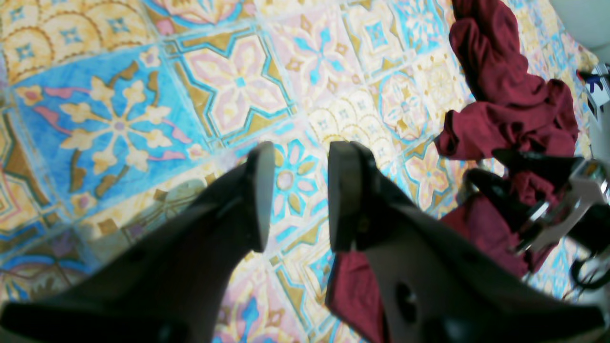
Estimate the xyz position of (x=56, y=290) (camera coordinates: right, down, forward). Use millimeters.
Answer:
(-147, 67, 147)

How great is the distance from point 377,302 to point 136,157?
247 mm

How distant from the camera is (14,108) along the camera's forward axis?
0.474 feet

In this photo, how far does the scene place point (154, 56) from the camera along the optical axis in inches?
7.19

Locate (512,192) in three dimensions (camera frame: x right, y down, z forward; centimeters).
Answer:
(28.1, 2.5, 35.6)

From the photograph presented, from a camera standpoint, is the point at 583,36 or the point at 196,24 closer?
the point at 196,24

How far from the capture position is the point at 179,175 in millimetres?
185

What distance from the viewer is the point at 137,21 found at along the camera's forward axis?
17.9cm

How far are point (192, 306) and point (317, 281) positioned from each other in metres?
0.182

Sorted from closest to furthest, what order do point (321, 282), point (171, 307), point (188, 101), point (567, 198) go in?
point (171, 307)
point (188, 101)
point (321, 282)
point (567, 198)

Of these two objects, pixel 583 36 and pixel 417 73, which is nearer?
pixel 417 73

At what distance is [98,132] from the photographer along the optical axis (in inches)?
6.42

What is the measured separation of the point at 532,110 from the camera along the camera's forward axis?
0.416 metres

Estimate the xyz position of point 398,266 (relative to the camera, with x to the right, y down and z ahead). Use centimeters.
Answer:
(2.7, 2.8, 7.8)

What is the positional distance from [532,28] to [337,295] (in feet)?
2.395

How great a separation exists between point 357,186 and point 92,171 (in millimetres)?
167

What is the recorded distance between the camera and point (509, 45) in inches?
15.90

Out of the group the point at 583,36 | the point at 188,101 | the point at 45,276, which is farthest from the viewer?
the point at 583,36

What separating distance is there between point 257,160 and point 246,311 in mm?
156

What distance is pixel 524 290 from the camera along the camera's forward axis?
51 mm

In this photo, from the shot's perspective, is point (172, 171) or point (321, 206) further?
point (321, 206)

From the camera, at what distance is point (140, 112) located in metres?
0.175
